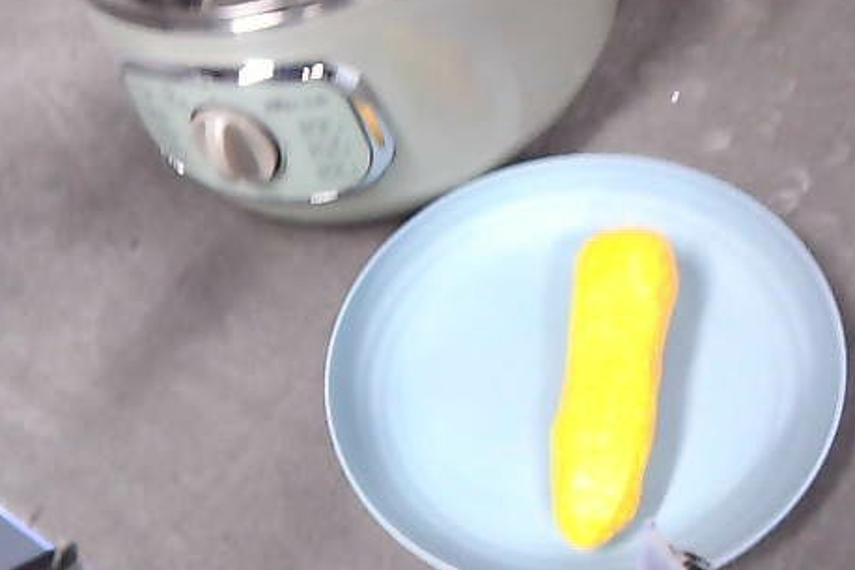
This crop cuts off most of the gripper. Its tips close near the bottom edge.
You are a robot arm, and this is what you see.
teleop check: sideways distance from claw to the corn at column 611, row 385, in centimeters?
Just about 9.0 centimeters right.
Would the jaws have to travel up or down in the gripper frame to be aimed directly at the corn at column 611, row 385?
It's down.
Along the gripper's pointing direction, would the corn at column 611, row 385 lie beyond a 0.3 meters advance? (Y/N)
N.
